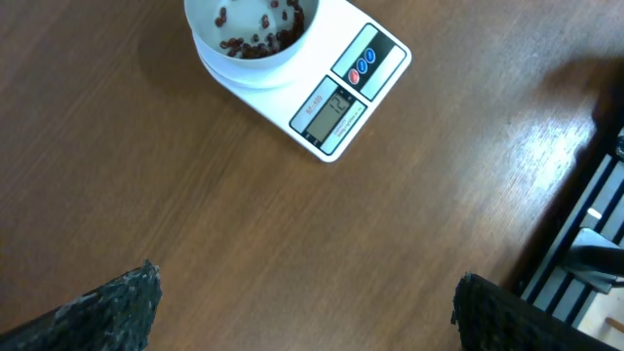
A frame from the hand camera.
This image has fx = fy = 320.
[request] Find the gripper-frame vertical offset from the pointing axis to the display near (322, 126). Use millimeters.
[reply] 27 mm down.
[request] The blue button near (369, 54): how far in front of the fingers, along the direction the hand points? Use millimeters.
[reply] 289 mm.
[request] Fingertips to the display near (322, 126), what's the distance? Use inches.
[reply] 9.9 in.
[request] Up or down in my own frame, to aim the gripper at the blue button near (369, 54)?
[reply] Up.
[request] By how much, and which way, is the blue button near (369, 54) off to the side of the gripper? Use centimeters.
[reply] 6.0 cm to the right.
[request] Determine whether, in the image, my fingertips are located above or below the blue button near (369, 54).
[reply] Below.
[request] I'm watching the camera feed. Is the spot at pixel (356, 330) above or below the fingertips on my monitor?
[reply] Below.
